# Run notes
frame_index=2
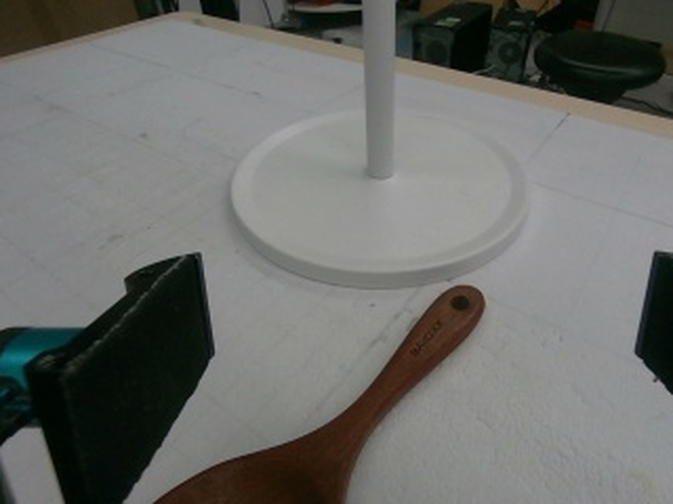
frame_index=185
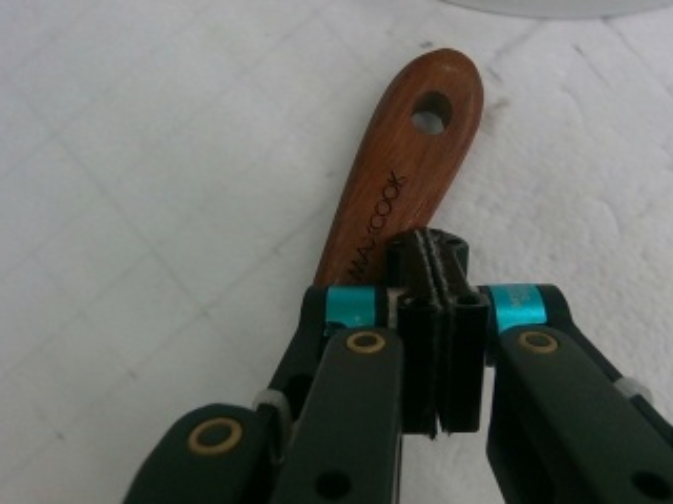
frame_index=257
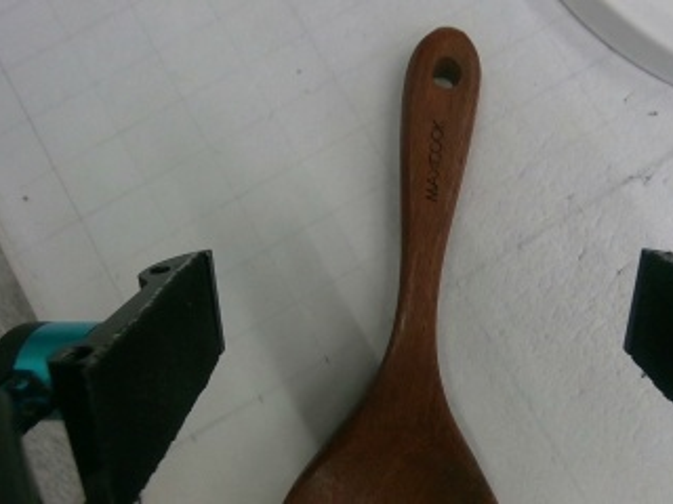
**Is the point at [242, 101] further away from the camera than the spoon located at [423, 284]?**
yes

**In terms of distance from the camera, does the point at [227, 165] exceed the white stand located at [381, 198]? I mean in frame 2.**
yes

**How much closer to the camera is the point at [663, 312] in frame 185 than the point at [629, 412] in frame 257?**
2.7cm

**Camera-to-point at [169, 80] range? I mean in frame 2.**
49.9cm

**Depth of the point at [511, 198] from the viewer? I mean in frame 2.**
28.9cm

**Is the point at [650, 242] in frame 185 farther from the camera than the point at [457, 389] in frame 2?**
no

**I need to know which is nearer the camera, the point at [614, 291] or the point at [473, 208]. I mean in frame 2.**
the point at [614, 291]

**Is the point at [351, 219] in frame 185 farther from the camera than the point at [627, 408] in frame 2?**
no

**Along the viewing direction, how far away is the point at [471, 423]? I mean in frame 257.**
13.7cm

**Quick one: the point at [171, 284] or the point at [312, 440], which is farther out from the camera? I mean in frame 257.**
the point at [312, 440]

